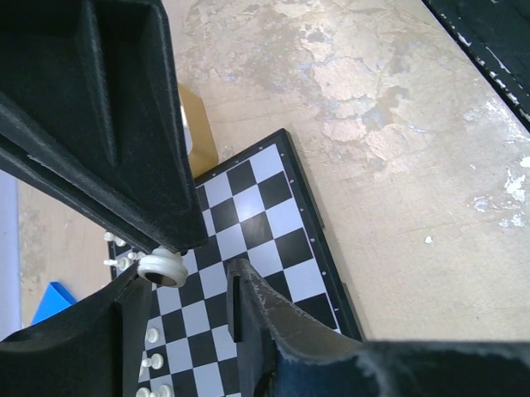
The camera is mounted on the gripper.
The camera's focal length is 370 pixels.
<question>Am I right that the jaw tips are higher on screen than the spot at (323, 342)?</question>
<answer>Yes.</answer>
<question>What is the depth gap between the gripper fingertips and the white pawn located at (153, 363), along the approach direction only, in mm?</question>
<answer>Looks like 67 mm.</answer>
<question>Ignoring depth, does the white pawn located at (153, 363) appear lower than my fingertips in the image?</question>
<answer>Yes.</answer>
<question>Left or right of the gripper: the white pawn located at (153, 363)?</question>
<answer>My answer: left.</answer>
